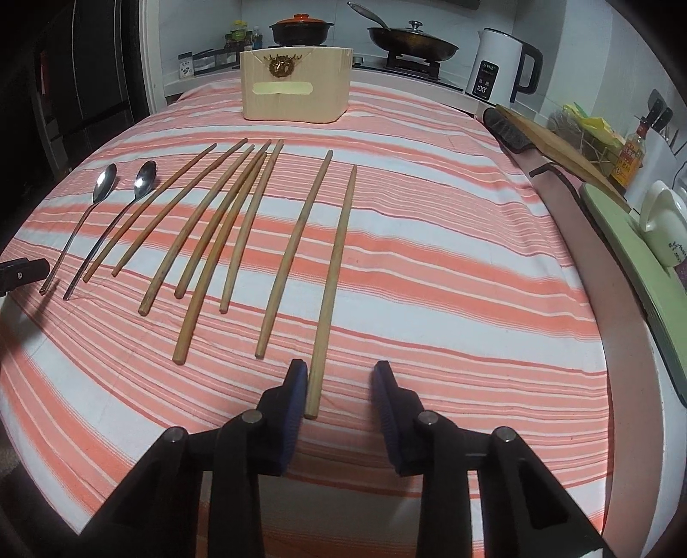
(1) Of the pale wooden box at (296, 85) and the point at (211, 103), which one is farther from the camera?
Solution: the point at (211, 103)
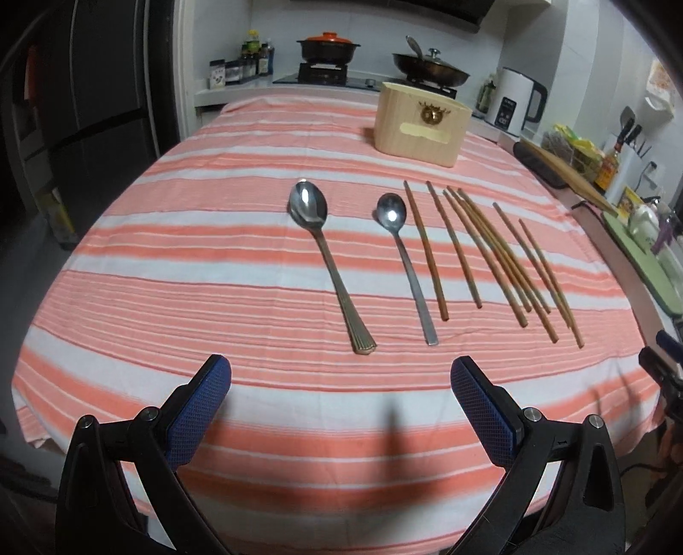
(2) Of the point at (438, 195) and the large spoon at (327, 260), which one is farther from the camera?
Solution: the point at (438, 195)
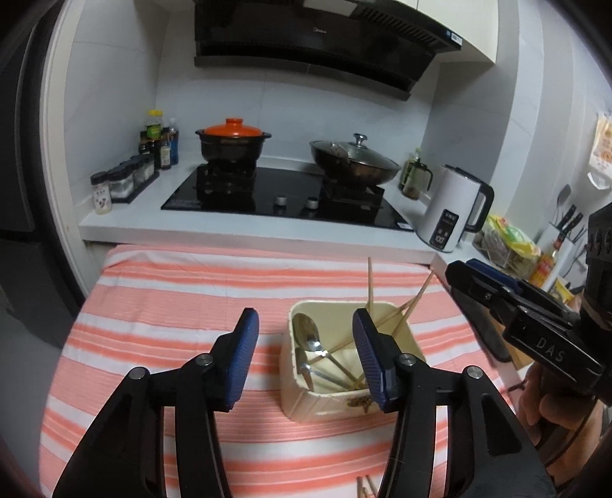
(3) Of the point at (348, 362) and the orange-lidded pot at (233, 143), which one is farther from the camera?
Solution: the orange-lidded pot at (233, 143)
